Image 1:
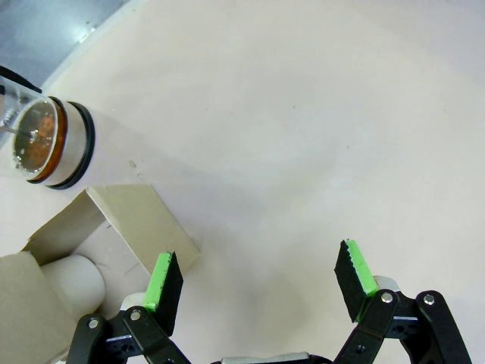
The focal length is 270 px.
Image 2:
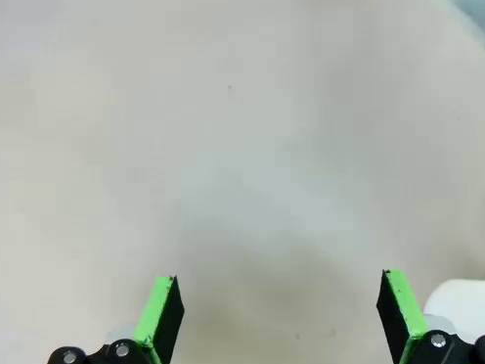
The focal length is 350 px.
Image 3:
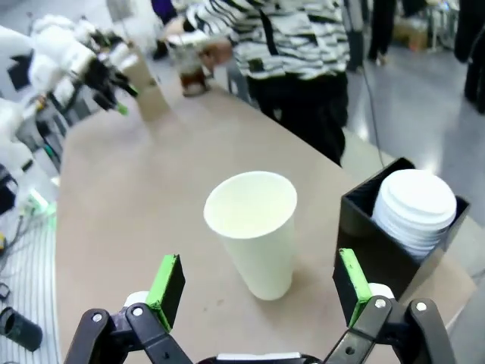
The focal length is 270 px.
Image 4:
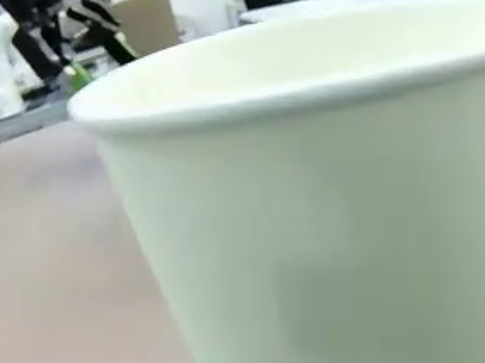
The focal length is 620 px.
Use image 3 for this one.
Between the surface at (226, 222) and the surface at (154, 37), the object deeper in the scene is the surface at (154, 37).
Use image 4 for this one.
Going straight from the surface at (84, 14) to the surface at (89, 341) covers 16.6 inches.
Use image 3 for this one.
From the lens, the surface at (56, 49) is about 20.8 inches away.
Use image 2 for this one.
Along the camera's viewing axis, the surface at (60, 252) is 9.4 inches out.
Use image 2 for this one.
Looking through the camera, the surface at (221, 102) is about 10.2 inches away.
